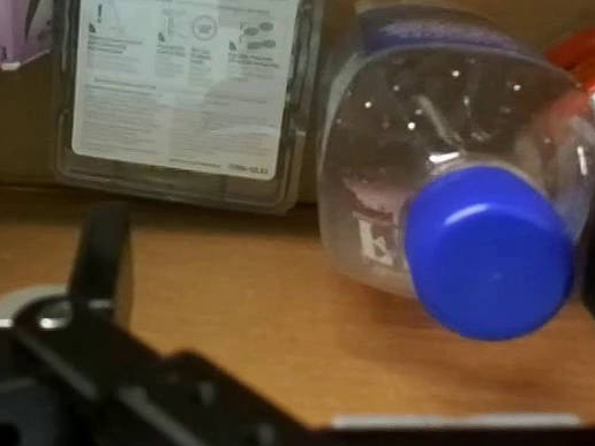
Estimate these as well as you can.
* **the spot at pixel (6, 145) z distance from camera:** 34.1 cm.
* **farther item, the spot at pixel (38, 435) vs the spot at pixel (363, 155):** The spot at pixel (363, 155).
* **closer to viewer the spot at pixel (548, 415) vs the spot at pixel (29, 19):** The spot at pixel (548, 415).
* **the spot at pixel (127, 402) distance from viewpoint:** 9.1 cm.
